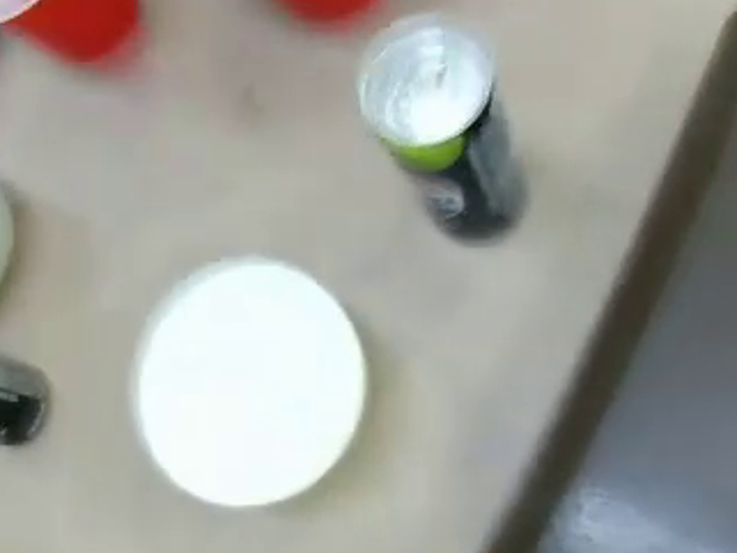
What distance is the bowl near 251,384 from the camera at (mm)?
387 mm
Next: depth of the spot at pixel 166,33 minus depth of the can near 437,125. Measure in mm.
203 mm
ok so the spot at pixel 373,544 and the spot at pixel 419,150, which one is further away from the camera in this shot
the spot at pixel 373,544
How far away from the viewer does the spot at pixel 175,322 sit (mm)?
396 mm
